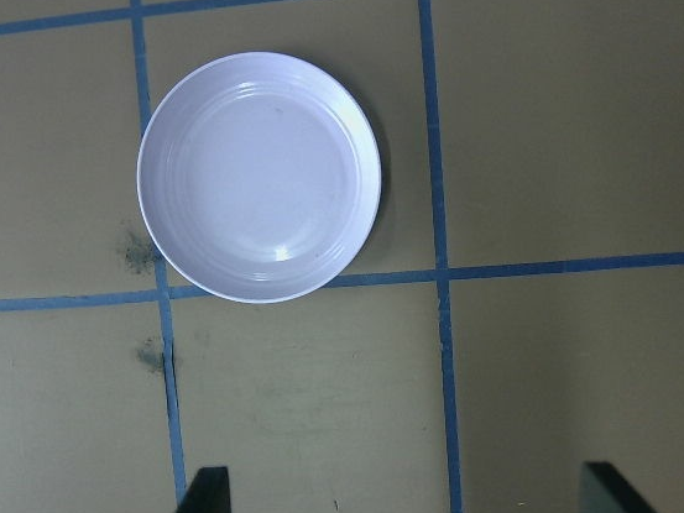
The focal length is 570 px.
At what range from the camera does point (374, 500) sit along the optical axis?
48.8cm

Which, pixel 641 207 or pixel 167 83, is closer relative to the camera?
pixel 641 207

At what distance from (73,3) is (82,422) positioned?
366 millimetres

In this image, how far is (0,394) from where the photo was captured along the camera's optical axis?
52.6cm

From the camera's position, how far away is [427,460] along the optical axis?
481 millimetres

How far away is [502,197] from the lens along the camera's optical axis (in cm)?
46.2

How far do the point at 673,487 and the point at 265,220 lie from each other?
1.325 feet

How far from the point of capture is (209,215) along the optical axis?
1.604ft

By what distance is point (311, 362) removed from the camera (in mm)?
489

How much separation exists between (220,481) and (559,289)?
0.385m

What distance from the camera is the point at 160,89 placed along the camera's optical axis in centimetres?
49.2

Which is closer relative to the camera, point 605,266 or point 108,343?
point 605,266

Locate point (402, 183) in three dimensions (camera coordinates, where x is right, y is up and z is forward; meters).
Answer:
(0.050, 0.060, 0.471)

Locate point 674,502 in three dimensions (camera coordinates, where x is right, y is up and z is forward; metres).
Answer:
(0.274, -0.203, 0.457)

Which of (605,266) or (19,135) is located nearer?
(605,266)

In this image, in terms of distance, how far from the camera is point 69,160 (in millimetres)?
505

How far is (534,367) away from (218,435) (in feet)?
0.911

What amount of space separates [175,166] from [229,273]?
101 mm

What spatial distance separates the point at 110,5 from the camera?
494 millimetres

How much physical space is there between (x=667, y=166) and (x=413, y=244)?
0.685 ft

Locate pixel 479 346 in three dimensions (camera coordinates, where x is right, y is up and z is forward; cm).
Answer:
(11.4, -7.5, 47.1)
